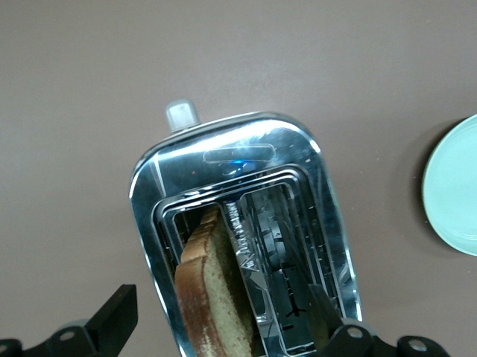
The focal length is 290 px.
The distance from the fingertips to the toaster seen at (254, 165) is 3 in.
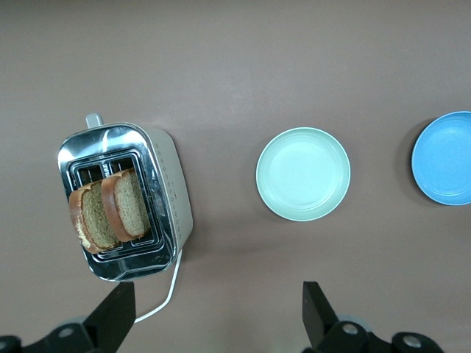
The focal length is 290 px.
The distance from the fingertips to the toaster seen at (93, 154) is 14 in.
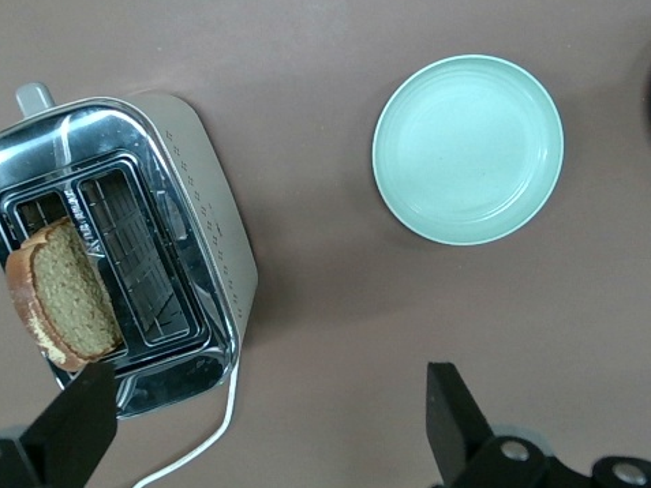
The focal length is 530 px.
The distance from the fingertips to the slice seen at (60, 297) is 11 in.
